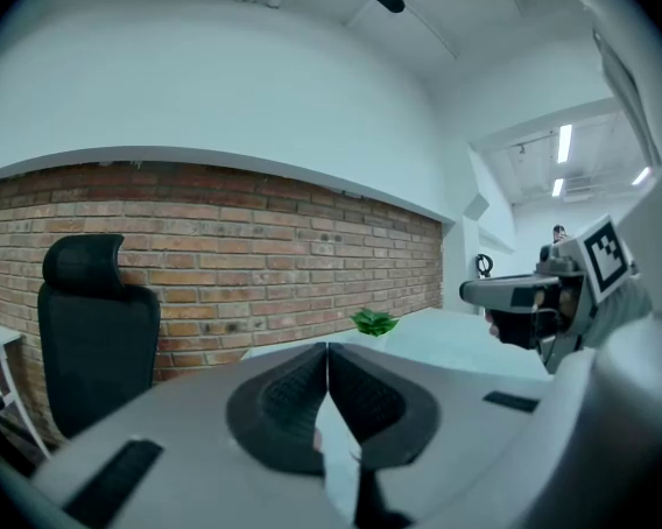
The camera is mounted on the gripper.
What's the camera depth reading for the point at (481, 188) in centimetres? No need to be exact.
That's 113 centimetres.
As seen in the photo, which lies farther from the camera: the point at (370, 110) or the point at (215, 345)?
The point at (370, 110), I'd say.
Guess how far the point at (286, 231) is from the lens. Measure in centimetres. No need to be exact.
Roughly 68 centimetres from the viewpoint.
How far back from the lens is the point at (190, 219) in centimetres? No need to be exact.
Its depth is about 50 centimetres.
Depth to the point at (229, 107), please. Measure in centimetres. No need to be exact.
43 centimetres or so.
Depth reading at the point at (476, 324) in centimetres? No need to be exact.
77 centimetres or so.
